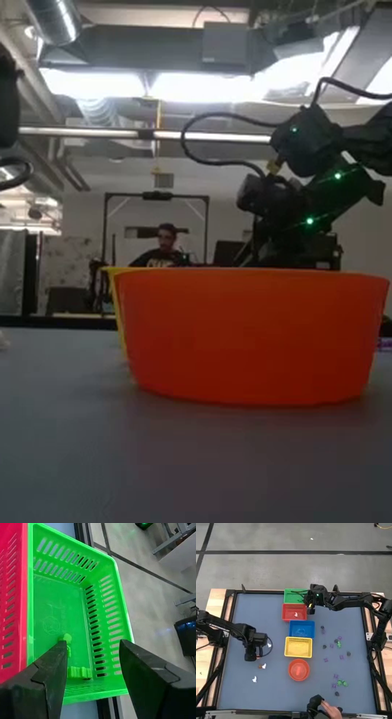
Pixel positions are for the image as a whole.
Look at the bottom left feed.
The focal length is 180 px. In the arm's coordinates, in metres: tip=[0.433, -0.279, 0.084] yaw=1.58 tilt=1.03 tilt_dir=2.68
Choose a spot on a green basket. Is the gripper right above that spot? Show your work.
Green basket: pixel (108, 588)
Spot straight below the gripper: (34, 673)
Error right in the image ≈ 0.063 m
Error up in the image ≈ 0.103 m
Image right, in the arm's axes = (cos(yaw), sin(yaw)) = (cos(1.58), sin(1.58)) = (-0.009, 1.000)
Image up, in the arm's axes = (-sin(yaw), cos(yaw)) = (-1.000, -0.009)
Move = error right × image right + error up × image up = 0.063 × (-0.009, 1.000) + 0.103 × (-1.000, -0.009) = (-0.104, 0.062) m
Target = tip + move = (0.433, -0.279) + (-0.104, 0.062) = (0.329, -0.217) m
Length of the move = √((-0.104)² + 0.062²) = 0.121 m
Lined up (within 0.02 m)? 0.121 ≥ 0.02, so no
